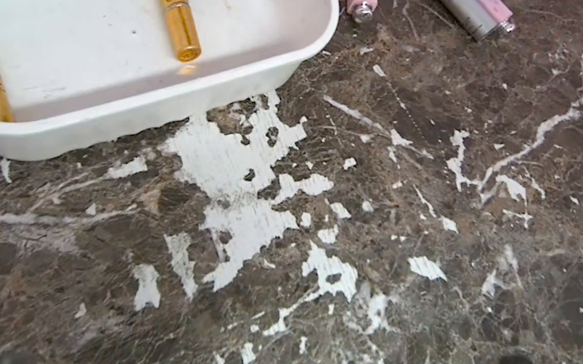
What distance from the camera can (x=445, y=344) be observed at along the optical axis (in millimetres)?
332

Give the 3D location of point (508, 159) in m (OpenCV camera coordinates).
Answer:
(0.171, -0.019, 0.401)

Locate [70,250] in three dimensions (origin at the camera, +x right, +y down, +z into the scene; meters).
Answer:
(-0.125, 0.035, 0.277)

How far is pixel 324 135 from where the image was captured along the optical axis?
35.4 cm

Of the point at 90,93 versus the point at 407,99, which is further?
the point at 407,99

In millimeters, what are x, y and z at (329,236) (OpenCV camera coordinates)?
(24, 31, 331)

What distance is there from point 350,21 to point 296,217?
171 mm

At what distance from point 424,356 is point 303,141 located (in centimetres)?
14.7

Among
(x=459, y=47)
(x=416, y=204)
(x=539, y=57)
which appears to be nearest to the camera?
(x=416, y=204)

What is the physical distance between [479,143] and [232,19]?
0.709 ft

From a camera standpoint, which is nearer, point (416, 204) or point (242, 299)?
point (242, 299)

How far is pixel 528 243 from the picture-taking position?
0.380 m

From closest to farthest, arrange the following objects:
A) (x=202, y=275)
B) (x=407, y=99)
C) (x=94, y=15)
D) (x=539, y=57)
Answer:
1. (x=202, y=275)
2. (x=94, y=15)
3. (x=407, y=99)
4. (x=539, y=57)

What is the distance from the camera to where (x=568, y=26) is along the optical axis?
488mm

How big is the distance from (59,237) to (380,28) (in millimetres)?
288

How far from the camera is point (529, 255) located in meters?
0.377

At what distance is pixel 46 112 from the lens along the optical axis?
29.1 cm

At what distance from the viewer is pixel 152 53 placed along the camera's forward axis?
32.7 cm

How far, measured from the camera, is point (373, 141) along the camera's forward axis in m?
0.367

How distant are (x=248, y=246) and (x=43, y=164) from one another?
5.18 inches

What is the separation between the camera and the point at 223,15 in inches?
14.05

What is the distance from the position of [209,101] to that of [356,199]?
0.399 ft

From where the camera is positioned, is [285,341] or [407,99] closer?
[285,341]
